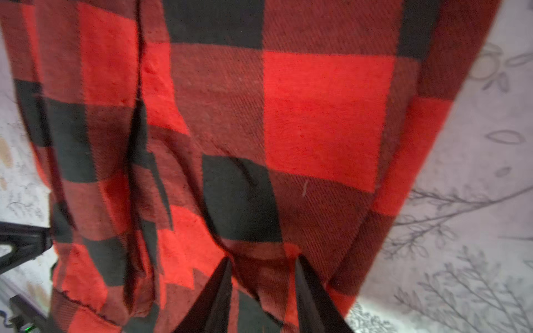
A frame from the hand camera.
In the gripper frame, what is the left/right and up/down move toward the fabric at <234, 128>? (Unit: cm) left 1.3 cm; up 6.2 cm
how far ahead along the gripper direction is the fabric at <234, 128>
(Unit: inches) 0.8 in
